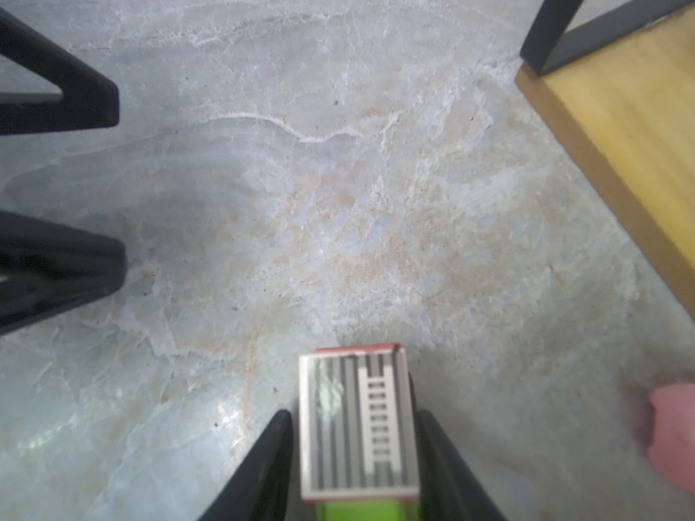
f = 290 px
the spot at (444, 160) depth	4.9 in
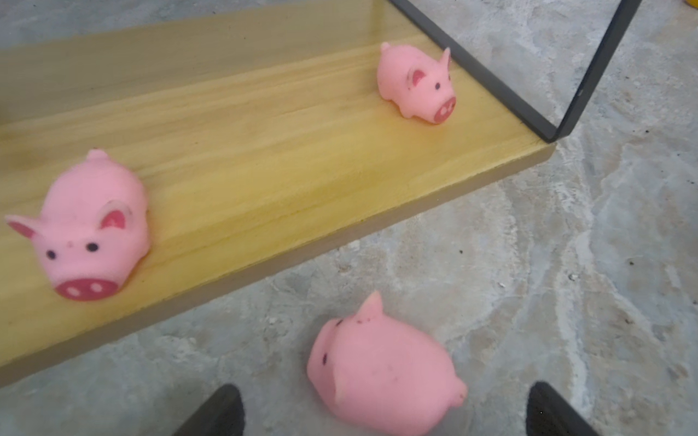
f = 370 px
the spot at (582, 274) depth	6.1 in
